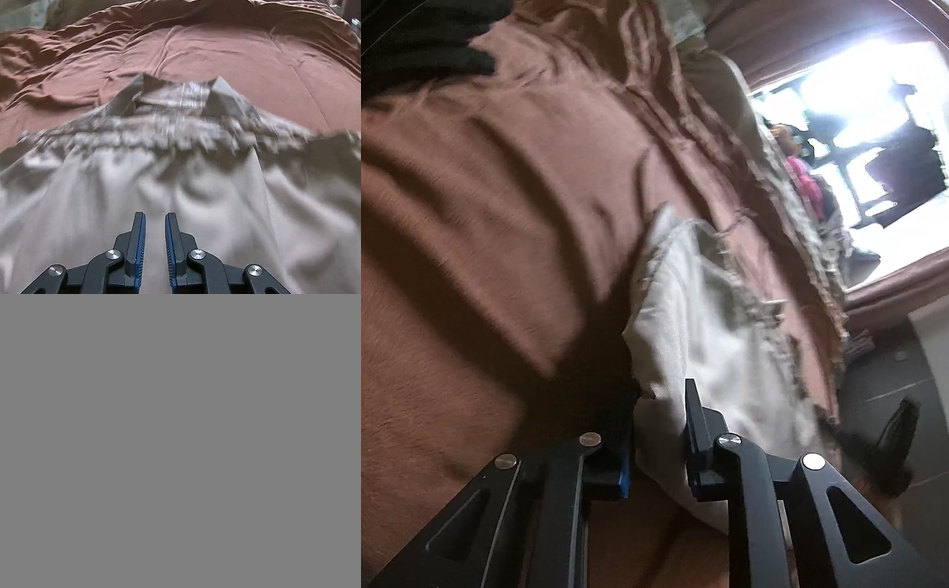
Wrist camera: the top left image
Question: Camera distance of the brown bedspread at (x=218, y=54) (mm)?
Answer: 420 mm

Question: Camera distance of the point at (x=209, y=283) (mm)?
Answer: 57 mm

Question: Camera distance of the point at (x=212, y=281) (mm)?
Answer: 58 mm

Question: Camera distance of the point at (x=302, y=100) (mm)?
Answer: 325 mm

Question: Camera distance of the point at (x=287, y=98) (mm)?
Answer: 326 mm

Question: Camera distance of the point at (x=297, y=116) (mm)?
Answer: 298 mm

